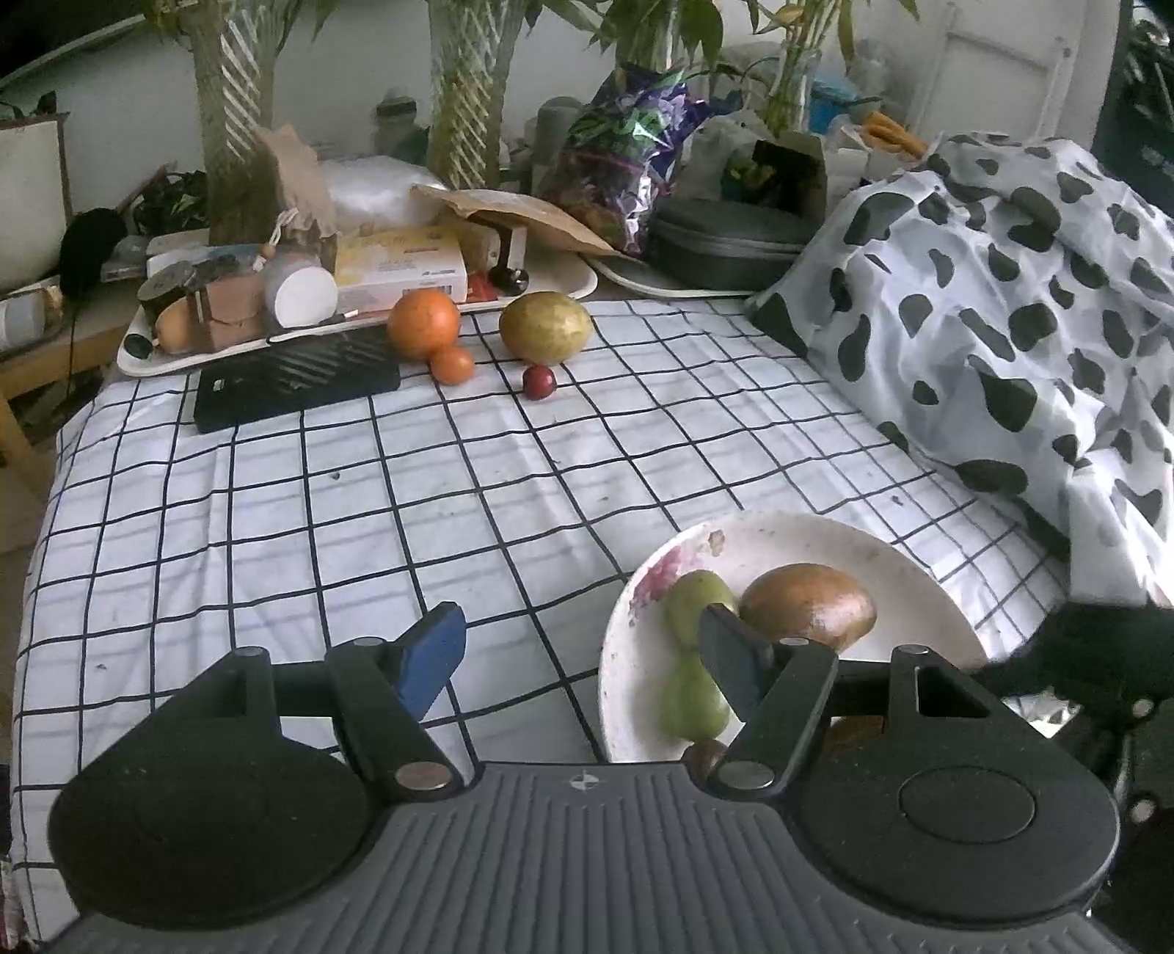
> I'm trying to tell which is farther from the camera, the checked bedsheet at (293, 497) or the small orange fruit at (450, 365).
The small orange fruit.
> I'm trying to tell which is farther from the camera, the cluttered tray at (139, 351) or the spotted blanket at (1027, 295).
The spotted blanket.
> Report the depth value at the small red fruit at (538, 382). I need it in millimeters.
Around 345 millimeters.
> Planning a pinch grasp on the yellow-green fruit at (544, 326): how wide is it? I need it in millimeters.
Around 60 millimeters.
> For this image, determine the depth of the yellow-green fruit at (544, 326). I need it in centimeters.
Around 34.9 centimeters.
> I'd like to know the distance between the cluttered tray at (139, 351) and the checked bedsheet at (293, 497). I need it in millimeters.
Around 238 millimeters.
